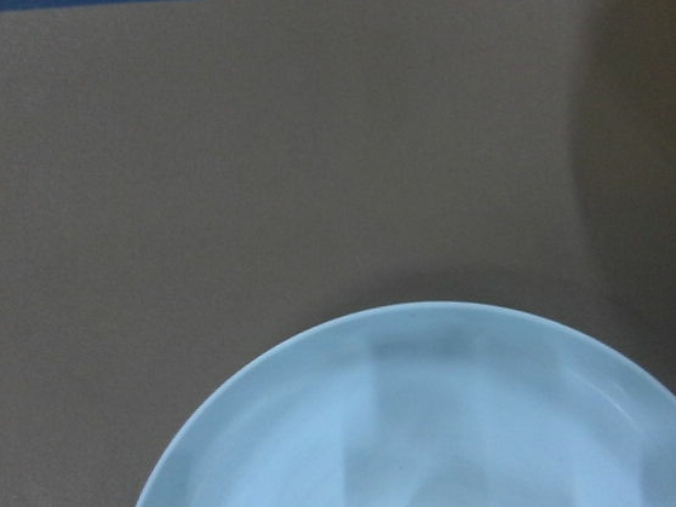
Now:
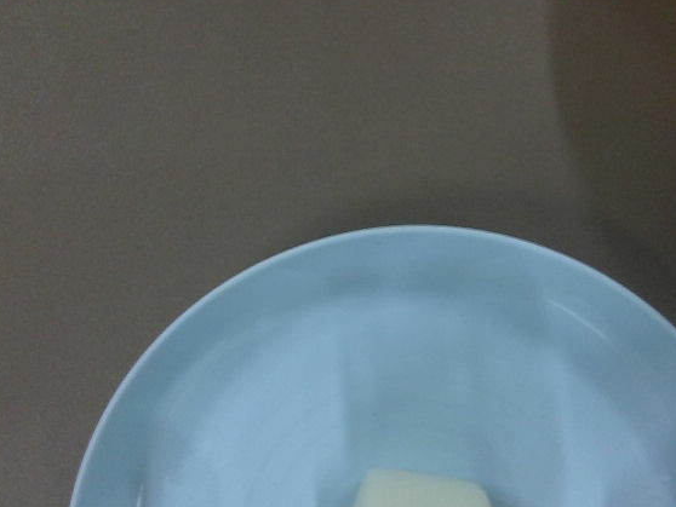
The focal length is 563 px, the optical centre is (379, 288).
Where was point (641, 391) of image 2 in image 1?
[648, 456]
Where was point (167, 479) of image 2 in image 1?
out of view
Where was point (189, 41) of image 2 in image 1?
[243, 120]
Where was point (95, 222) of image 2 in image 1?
[149, 281]
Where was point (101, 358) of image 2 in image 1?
[149, 407]
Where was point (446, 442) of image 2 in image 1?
[467, 496]
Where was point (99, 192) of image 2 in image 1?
[155, 254]
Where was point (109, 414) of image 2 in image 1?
[162, 465]
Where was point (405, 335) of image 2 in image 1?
[432, 396]
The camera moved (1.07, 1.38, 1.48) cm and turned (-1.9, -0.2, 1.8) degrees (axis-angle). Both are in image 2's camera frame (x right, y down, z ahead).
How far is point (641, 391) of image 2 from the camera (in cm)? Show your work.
In image 1: (648, 456)
Lens distortion: small
Corrected for the turn = (648, 456) rotated by (1.9, 0.2, -1.8) degrees = (653, 428)
Shift in y = 428 - 391 = 37 px
Pixels from centre = 428 - 288 = 140 px
Depth = (focal length · move down - pixels from centre · move ahead) / shift = (563 · 1.38 - 140 · 1.48) / 37 = (776.94 - 207.2) / 37 = 569.74 / 37 = 15.4 cm
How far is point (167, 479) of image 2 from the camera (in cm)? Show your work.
In image 1: out of view, so can't triangulate
Estimated depth ≈ 16.0 cm
